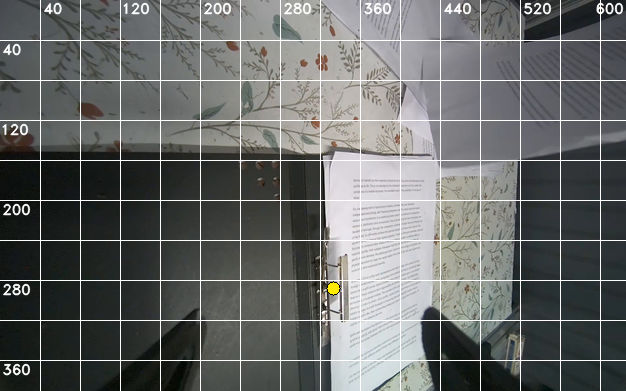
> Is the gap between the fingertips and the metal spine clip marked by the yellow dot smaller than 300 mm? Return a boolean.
True
